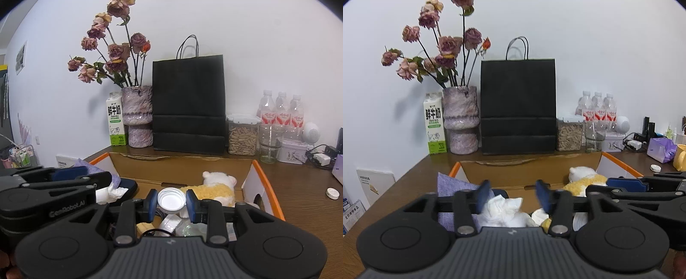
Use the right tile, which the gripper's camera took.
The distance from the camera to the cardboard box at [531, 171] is 336 millimeters.
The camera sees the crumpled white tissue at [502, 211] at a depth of 195 millimeters.
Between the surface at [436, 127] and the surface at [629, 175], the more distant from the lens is the surface at [436, 127].
